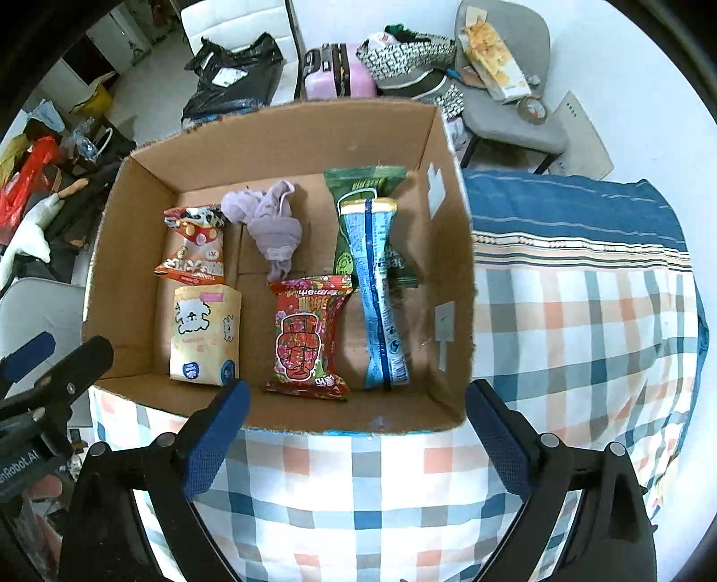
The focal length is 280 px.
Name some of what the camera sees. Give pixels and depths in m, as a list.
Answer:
- orange snack bag [195,248]: 0.244 m
- checked cloth [582,314]: 0.243 m
- red packet [307,333]: 0.232 m
- crumpled lilac cloth [270,224]: 0.241 m
- cluttered grey chair [506,119]: 0.644 m
- green packet [358,188]: 0.233 m

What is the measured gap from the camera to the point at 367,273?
0.21 meters

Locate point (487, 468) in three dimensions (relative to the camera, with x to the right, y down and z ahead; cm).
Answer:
(13.6, 17.2, 22.5)

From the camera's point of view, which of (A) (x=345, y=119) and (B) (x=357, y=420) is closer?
(B) (x=357, y=420)

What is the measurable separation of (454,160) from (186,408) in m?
0.27

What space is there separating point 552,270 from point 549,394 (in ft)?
0.45

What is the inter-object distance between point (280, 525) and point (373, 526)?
0.10 metres

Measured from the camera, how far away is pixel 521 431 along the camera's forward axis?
0.07 meters

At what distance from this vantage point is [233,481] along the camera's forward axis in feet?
0.78

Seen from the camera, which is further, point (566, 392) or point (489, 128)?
point (489, 128)

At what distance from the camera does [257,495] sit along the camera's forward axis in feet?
0.76

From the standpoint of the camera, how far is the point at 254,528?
8.73 inches

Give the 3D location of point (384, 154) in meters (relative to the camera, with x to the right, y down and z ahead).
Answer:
(0.029, -0.150, 0.255)

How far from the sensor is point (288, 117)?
20.2cm

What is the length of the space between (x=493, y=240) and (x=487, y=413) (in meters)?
0.23

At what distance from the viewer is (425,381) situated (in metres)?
0.25

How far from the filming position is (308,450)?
0.790 feet

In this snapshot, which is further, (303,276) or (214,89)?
(214,89)
